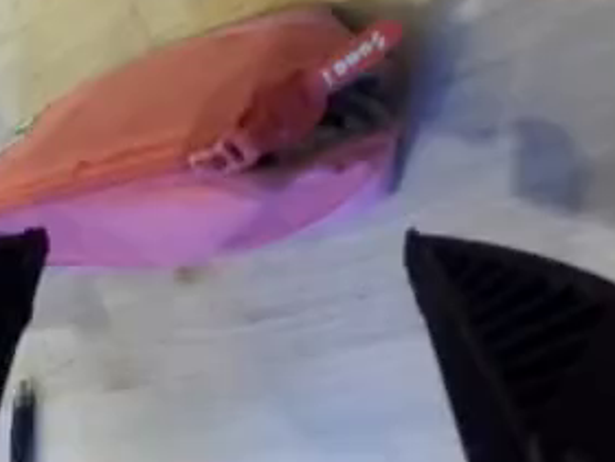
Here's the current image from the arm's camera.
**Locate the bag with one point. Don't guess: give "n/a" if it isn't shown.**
x=163, y=168

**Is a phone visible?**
Nope.

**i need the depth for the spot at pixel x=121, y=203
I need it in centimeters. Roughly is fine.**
28 centimetres.

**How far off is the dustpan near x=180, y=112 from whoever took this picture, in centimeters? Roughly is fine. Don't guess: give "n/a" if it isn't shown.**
n/a

